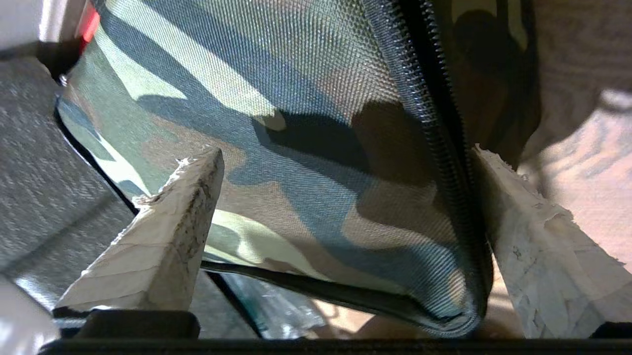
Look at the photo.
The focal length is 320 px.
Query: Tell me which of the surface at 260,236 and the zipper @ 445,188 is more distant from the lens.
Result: The surface at 260,236.
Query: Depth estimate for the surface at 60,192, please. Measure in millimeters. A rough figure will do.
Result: ~489 mm.
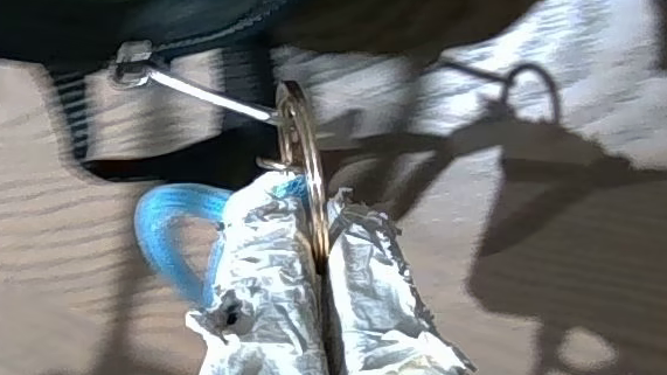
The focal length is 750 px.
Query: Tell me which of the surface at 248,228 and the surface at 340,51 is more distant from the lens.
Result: The surface at 340,51.
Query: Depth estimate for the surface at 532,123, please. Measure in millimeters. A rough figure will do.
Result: ~279 mm.
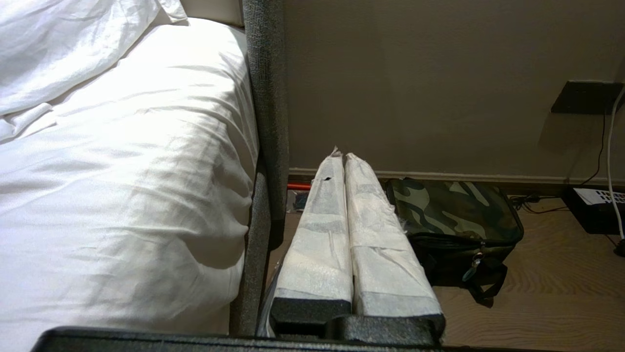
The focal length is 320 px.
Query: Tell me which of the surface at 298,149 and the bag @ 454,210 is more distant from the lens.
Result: The surface at 298,149.
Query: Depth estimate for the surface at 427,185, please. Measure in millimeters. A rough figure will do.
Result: ~839 mm.
